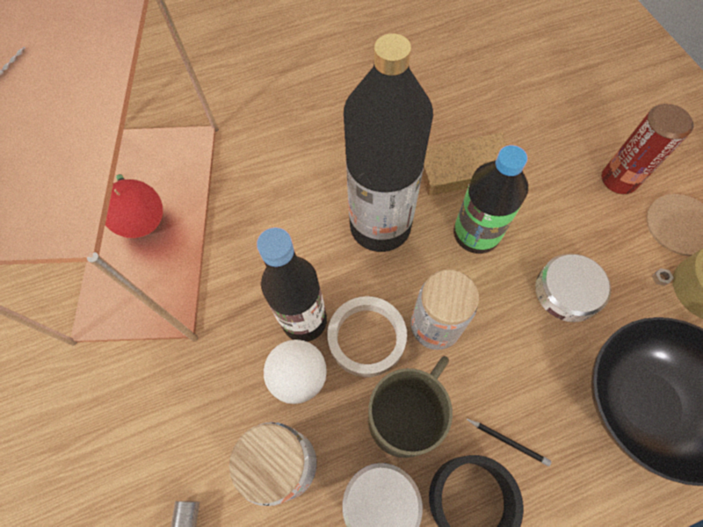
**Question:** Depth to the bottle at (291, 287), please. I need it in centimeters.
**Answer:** Approx. 47 cm

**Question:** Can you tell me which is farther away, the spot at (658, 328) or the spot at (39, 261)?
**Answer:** The spot at (658, 328)

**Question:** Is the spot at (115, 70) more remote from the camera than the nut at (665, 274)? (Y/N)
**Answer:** N

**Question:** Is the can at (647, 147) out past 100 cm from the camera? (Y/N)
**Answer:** N

